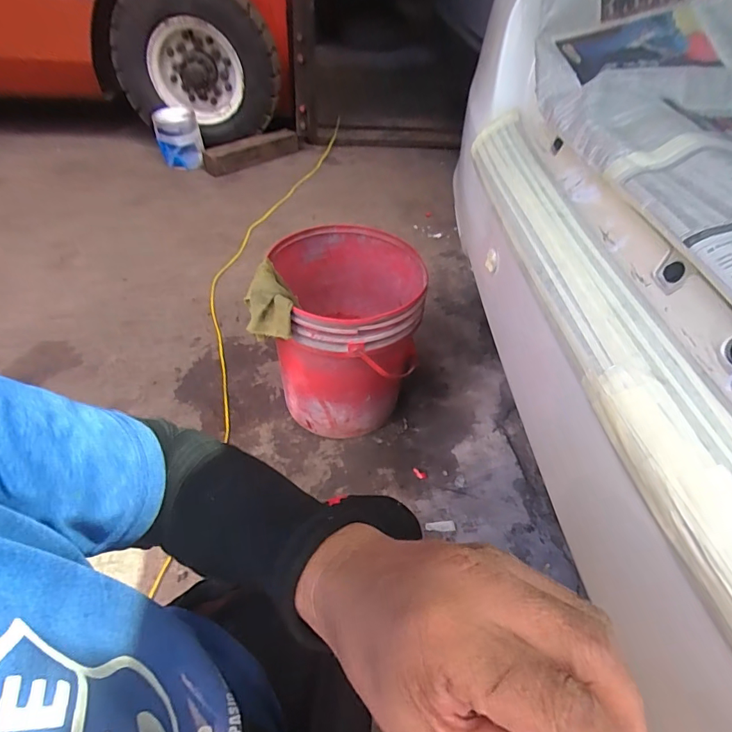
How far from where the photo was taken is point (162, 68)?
1982mm

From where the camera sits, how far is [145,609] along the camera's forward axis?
0.275 m

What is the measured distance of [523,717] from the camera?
0.132 m

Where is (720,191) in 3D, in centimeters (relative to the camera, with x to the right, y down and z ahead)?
(24.5, -12.1, 30.9)

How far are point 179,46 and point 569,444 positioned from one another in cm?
207.4

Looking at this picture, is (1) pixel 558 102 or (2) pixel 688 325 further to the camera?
(1) pixel 558 102

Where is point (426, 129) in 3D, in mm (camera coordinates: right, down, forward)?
(344, -1356, 2553)

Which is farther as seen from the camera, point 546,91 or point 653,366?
point 546,91

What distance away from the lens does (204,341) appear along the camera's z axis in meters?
1.222

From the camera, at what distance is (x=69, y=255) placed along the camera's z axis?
1.491 metres

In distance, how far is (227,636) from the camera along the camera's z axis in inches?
17.92

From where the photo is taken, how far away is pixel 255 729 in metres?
0.364

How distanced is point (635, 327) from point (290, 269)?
0.756 metres

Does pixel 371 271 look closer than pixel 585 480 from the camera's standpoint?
No

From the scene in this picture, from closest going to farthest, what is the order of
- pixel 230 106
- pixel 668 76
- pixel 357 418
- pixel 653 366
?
1. pixel 653 366
2. pixel 668 76
3. pixel 357 418
4. pixel 230 106

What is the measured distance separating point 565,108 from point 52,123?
2.499 meters

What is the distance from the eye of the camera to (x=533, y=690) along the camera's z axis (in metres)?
0.132

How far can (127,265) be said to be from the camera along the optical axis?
1.496 m

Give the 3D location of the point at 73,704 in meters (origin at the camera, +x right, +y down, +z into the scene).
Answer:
(-0.122, 0.142, 0.186)

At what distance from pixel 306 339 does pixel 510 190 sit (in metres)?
0.424

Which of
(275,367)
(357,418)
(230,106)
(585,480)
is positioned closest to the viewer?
(585,480)

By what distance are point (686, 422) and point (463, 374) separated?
94.0 cm

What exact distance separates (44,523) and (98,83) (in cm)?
236.9
